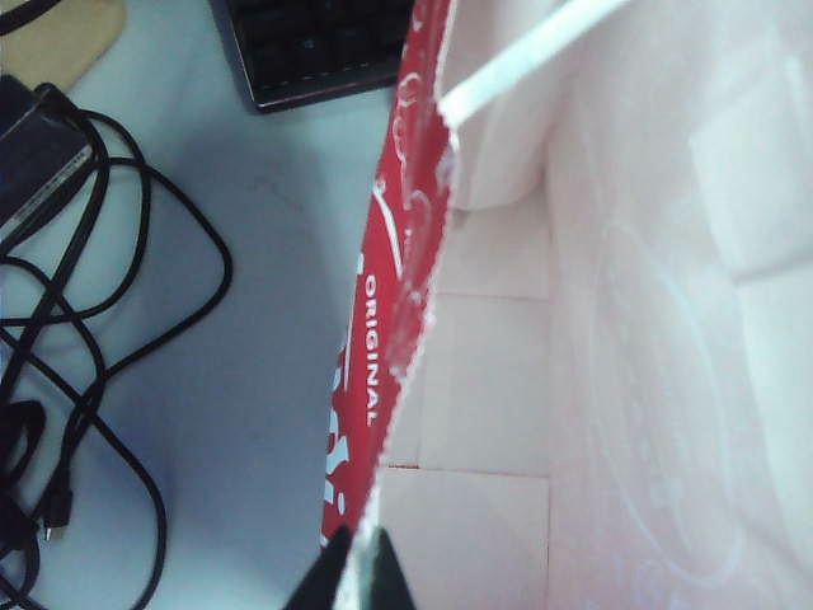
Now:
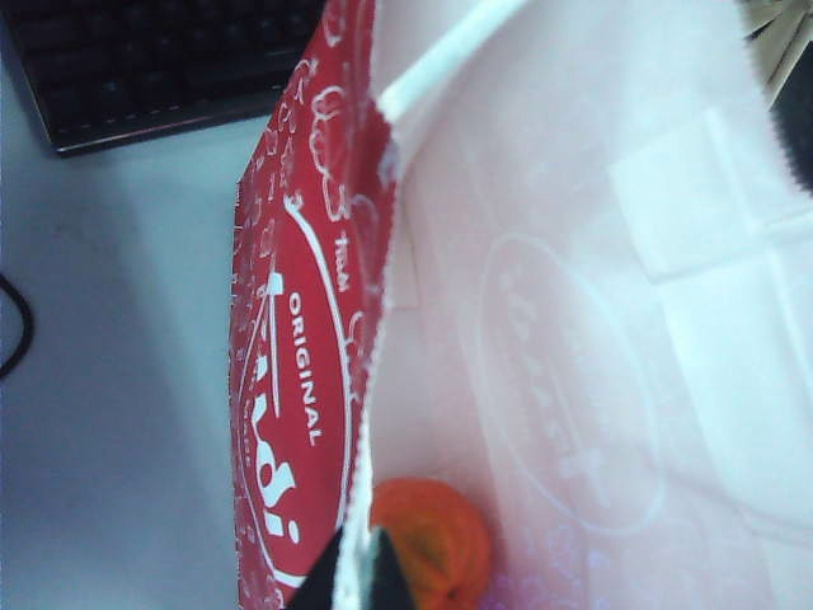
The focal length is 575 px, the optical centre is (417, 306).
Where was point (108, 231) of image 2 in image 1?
[299, 186]
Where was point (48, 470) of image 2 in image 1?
[238, 402]
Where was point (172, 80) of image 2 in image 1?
[365, 37]
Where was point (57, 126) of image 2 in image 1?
[260, 83]
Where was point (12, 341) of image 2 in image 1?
[214, 282]
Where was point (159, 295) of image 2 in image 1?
[340, 249]
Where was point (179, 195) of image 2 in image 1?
[363, 152]
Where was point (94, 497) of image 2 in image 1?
[275, 431]
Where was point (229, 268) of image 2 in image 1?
hidden
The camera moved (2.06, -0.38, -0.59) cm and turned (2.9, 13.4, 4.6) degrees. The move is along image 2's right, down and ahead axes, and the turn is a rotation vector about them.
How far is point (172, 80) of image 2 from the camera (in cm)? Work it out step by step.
Same point in image 1: (365, 37)
Lens distortion: small
Corrected for the turn = (365, 37) rotated by (-2.9, -13.4, -4.6) degrees = (205, 69)
Parallax in x = 205 − 172 = 33 px
Pixels from centre = 205 − 417 = -212 px
Depth = (focal length × move right − pixels from centre × move ahead) / parallax = (575 × 2.06 − (-212) × (-0.59)) / 33 = (1184.5 − 125.08) / 33 = 1059.42 / 33 = 32.1 cm
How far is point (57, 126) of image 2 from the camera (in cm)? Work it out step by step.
Same point in image 1: (260, 83)
Lens distortion: small
Corrected for the turn = (260, 83) rotated by (-2.9, -13.4, -4.6) degrees = (89, 115)
Parallax in x = 89 − 57 = 32 px
Pixels from centre = 89 − 417 = -328 px
Depth = (focal length × move right − pixels from centre × move ahead) / parallax = (575 × 2.06 − (-328) × (-0.59)) / 32 = (1184.5 − 193.52) / 32 = 990.98 / 32 = 31.0 cm
